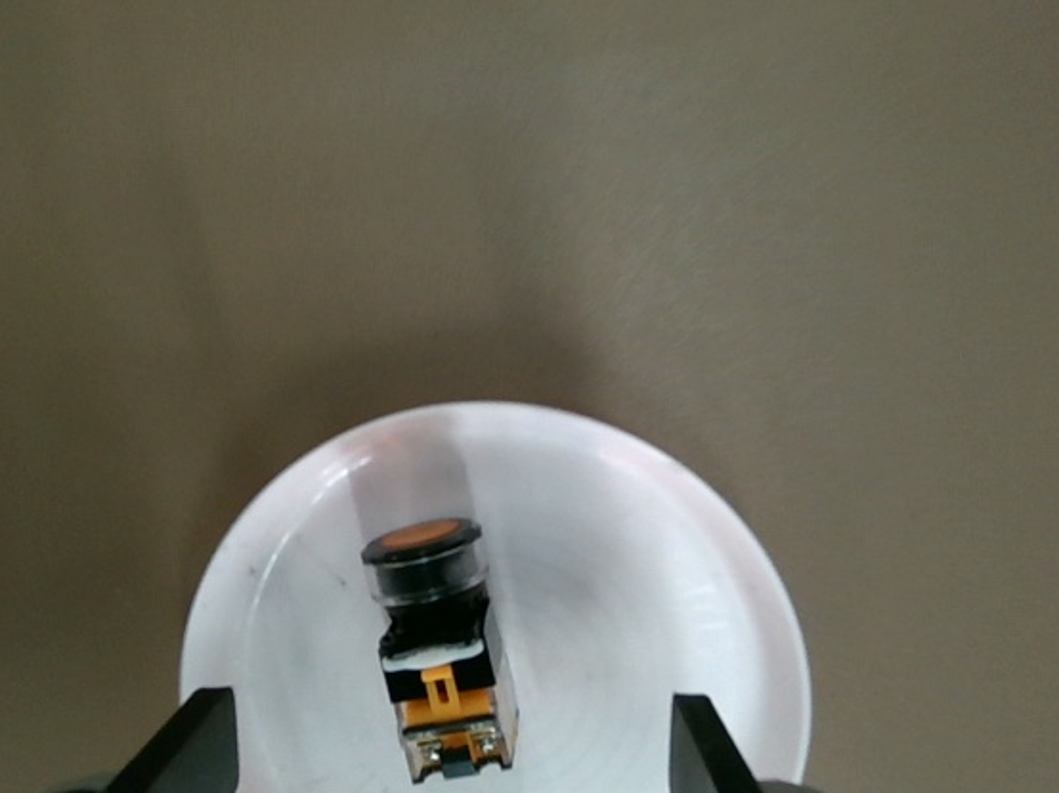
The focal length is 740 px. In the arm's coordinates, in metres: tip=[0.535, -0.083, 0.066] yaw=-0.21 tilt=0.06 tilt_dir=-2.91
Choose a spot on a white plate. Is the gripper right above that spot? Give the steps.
White plate: at (658, 593)
Spot straight below the gripper: (470, 669)
Gap right in the picture ~ 0.053 m
Gap up in the picture ~ 0.006 m
Picture right, in the arm's axes = (cos(yaw), sin(yaw)) = (cos(-0.21), sin(-0.21)) = (0.978, -0.208)
Picture up, in the arm's axes = (-sin(yaw), cos(yaw)) = (0.208, 0.978)
Move = gap right * picture right + gap up * picture up = 0.053 * (0.978, -0.208) + 0.006 * (0.208, 0.978) = (0.053, -0.005) m
Goal = tip + move = (0.535, -0.083) + (0.053, -0.005) = (0.588, -0.088) m
Length of the move = sqrt(0.053**2 + (-0.005)**2) = 0.053 m
Lined up (within 0.02 m)? 0.053 >= 0.02, so no
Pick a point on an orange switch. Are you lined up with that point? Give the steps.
Orange switch: at (432, 641)
Spot straight below the gripper: (470, 669)
Gap right in the picture ~ -0.009 m
Gap up in the picture ~ 0.007 m
Picture right, in the arm's axes = (cos(yaw), sin(yaw)) = (cos(-0.21), sin(-0.21)) = (0.978, -0.208)
Picture up, in the arm's axes = (-sin(yaw), cos(yaw)) = (0.208, 0.978)
Move = gap right * picture right + gap up * picture up = -0.009 * (0.978, -0.208) + 0.007 * (0.208, 0.978) = (-0.007, 0.009) m
Goal = tip + move = (0.535, -0.083) + (-0.007, 0.009) = (0.528, -0.074) m
Length of the move = sqrt((-0.007)**2 + 0.009**2) = 0.011 m
Lined up (within 0.02 m)? 0.011 < 0.02, so yes
